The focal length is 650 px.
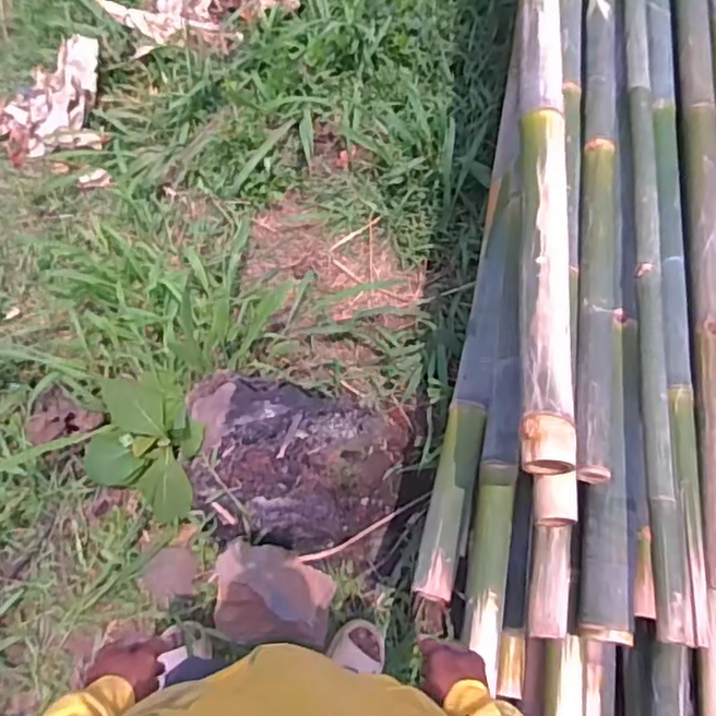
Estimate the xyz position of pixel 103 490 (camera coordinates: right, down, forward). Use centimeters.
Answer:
(-54.6, 28.4, 139.3)

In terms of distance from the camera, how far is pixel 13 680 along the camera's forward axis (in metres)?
1.249

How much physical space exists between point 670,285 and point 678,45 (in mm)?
585

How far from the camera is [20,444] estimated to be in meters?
1.488

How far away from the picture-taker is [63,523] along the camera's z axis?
137.6 cm

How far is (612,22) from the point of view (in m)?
1.421

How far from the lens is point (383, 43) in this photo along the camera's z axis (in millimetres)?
1837

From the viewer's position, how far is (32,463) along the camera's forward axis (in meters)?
1.410

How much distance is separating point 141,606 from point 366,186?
1133 millimetres

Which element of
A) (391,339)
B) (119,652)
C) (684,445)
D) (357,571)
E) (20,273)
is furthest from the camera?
(20,273)

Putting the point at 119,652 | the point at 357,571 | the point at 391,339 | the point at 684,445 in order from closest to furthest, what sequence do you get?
the point at 119,652, the point at 684,445, the point at 357,571, the point at 391,339

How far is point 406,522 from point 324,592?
0.735 feet

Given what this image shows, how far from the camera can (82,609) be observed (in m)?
1.285

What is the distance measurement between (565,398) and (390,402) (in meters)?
0.664

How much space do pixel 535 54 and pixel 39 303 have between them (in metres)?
1.298

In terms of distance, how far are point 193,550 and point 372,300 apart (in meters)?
0.710

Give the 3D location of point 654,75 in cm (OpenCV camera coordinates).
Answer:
(61.9, -59.0, 135.8)

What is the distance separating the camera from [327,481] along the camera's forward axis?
1.306 meters

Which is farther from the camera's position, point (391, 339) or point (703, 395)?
point (391, 339)

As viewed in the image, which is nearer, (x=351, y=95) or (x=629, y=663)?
(x=629, y=663)

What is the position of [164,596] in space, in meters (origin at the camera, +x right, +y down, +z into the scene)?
(-0.387, 0.476, 1.298)

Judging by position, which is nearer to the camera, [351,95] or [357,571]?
[357,571]

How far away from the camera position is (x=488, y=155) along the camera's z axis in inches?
60.73
